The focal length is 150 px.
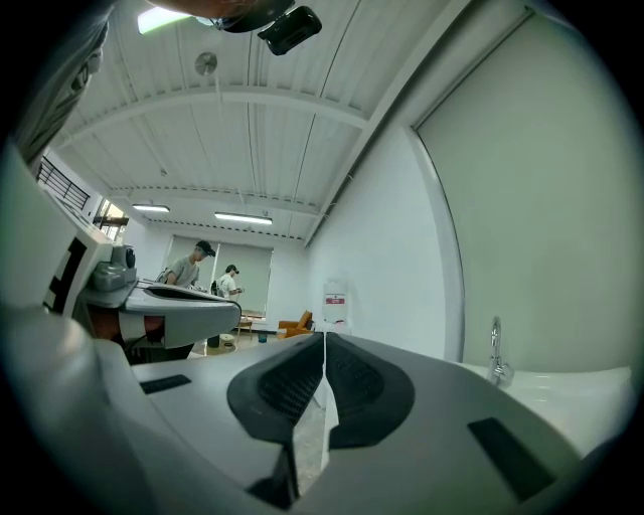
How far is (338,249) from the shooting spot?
216.6 cm

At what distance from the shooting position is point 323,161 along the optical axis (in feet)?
6.41

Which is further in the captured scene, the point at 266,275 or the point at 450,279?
the point at 266,275

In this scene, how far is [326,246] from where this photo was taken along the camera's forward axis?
9.309 feet

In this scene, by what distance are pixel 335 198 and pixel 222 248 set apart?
387.5 centimetres

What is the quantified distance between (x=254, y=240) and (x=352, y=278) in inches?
153.45

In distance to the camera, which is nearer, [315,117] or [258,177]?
[315,117]

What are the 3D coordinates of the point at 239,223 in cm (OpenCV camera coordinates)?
(-240.4, -96.0, 396.7)

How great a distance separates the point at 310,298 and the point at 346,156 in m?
2.97

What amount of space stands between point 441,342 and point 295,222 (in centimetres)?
372.9

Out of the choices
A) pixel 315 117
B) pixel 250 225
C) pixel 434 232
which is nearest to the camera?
pixel 434 232

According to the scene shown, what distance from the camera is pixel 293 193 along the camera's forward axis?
268.2 cm

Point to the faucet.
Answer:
(495, 353)

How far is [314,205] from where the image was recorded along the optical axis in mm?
3025

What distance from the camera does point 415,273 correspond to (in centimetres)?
81.3

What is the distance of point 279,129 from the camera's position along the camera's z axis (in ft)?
4.82

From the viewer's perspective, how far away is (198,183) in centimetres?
227.7

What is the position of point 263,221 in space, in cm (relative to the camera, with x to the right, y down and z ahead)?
(-126.2, -73.7, 297.7)
